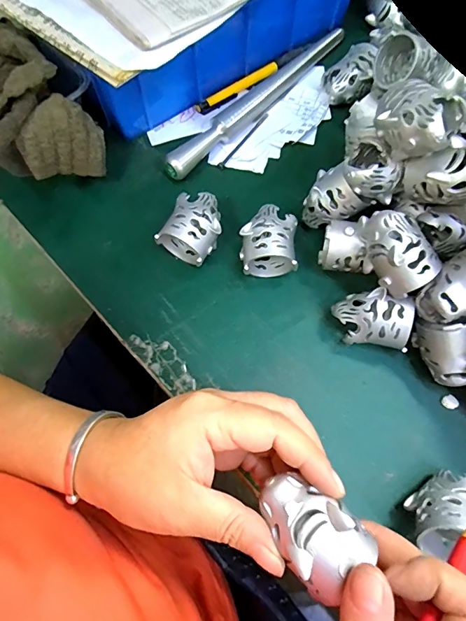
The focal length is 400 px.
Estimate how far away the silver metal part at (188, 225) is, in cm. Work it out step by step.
Opposite edges: (213, 194), (175, 257)
Physical size ≈ 5.8 cm
Size in the image = √((213 − 175)² + (257 − 194)²) = 74 px
Distance = focal length × physical size ÷ size in the image = 400 × 5.8 ÷ 74 = 31.4 cm
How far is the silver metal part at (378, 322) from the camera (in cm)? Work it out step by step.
Opposite edges: (331, 312), (415, 312)
Physical size ≈ 6.1 cm
Size in the image = 415 − 331 = 84 px
Distance = focal length × physical size ÷ size in the image = 400 × 6.1 ÷ 84 = 29.0 cm
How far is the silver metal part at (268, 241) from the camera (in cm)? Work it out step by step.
Opposite edges: (268, 204), (268, 278)
Physical size ≈ 5.8 cm
Size in the image = 278 − 204 = 74 px
Distance = focal length × physical size ÷ size in the image = 400 × 5.8 ÷ 74 = 31.4 cm
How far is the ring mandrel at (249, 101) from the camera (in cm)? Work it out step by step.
Opposite edges: (167, 173), (343, 31)
Physical size ≈ 21.0 cm
Size in the image = √((343 − 167)² + (173 − 31)²) = 226 px
Distance = focal length × physical size ÷ size in the image = 400 × 21.0 ÷ 226 = 37.2 cm
